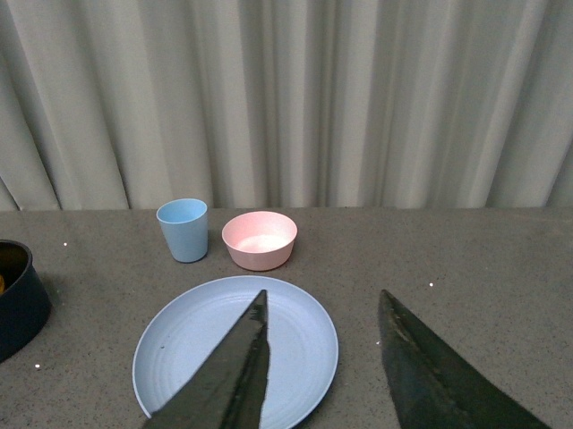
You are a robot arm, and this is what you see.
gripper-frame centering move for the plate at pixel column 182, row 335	13.5cm to the left, 26.8cm down
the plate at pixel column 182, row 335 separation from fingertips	37.5cm
